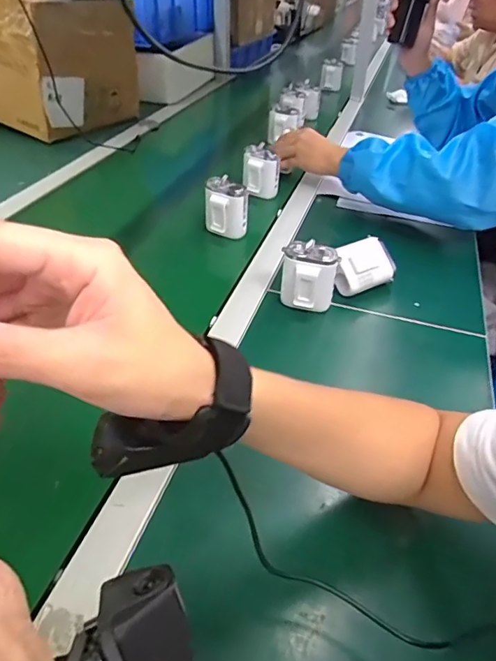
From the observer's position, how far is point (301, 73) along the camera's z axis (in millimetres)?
2169

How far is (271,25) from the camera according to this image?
5.999 ft

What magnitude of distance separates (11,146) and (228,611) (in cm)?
106.7

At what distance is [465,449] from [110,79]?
1.113m

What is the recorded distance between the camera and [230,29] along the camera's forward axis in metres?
1.552

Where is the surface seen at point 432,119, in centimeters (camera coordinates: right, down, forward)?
(40.9, -46.8, 103.6)

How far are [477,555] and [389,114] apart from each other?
4.558 feet

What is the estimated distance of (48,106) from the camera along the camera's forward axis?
3.326 ft

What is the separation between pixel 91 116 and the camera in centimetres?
111.9

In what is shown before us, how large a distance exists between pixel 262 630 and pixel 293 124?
39.20 inches

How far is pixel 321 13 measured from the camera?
8.071 feet

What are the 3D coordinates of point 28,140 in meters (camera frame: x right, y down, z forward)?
(-0.475, -0.418, 1.087)

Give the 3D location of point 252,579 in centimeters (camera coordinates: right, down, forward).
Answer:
(0.5, 19.3, 39.2)

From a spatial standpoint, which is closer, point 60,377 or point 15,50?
point 60,377

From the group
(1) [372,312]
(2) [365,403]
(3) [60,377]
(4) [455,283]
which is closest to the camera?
(3) [60,377]

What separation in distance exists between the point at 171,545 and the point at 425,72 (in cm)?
101.6

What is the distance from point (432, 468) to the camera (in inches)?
14.47

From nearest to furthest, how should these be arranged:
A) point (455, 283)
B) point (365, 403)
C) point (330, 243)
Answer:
point (365, 403), point (455, 283), point (330, 243)

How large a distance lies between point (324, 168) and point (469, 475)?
681 millimetres

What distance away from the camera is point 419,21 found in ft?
3.056

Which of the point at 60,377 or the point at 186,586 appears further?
the point at 186,586

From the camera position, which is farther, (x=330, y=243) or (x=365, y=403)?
(x=330, y=243)

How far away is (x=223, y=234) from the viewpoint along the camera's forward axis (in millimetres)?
792
